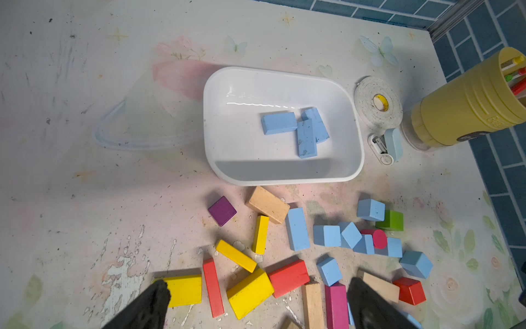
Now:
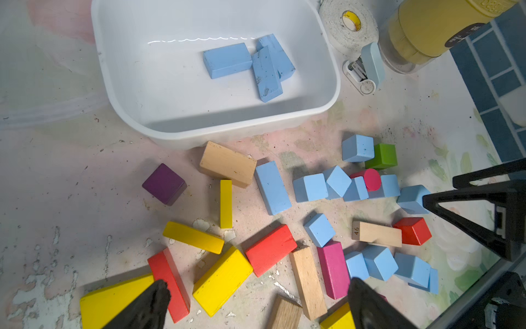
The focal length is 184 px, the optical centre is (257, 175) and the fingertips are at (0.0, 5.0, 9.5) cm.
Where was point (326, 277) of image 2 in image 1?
[329, 312]
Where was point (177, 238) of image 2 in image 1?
[224, 253]
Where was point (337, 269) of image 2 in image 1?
[339, 308]
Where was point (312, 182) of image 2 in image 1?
[329, 231]
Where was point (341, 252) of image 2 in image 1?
[344, 294]
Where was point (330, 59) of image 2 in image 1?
[358, 140]
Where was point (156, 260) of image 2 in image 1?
[208, 267]
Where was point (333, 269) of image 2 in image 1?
[335, 307]
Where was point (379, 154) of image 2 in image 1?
[388, 219]
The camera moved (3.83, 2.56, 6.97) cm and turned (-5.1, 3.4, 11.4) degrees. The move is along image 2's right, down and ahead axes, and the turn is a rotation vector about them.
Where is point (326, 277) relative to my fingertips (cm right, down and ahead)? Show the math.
Same point in image 1: (329, 312)
Lens distortion: small
Without the rotation = (329, 312) rotated by (5.1, -3.4, -11.4) degrees = (335, 271)
Disparity in x = 335 − 326 = 9 px, too small to triangulate
Estimated depth ≈ 23.3 cm
Right of the camera ≈ 8.8 cm
Down from the camera ≈ 11.9 cm
From the fingertips = (right, down, depth) − fingertips = (8.8, 11.9, 23.3) − (0.0, 5.0, 9.5) = (8.8, 6.9, 13.8) cm
Between the fingers? no
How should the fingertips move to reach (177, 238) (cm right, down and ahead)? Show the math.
Same point in image 1: (224, 253)
Lens distortion: small
Without the rotation = (224, 253) rotated by (5.1, -3.4, -11.4) degrees = (228, 241)
Disparity in x = 228 − 177 = 51 px
Pixels from centre = 228 − 257 = -29 px
Depth = (focal length × move right − pixels from centre × move ahead) ÷ disparity = (184 × 3.83 − (-29) × 6.97) ÷ 51 = (704.72 − (-202.13)) ÷ 51 = 906.85 ÷ 51 = 17.8 cm
Right of the camera ≈ -7.7 cm
Down from the camera ≈ 5.6 cm
From the fingertips = (right, down, depth) − fingertips = (-7.7, 5.6, 17.8) − (0.0, 5.0, 9.5) = (-7.7, 0.6, 8.3) cm
Between the fingers? no
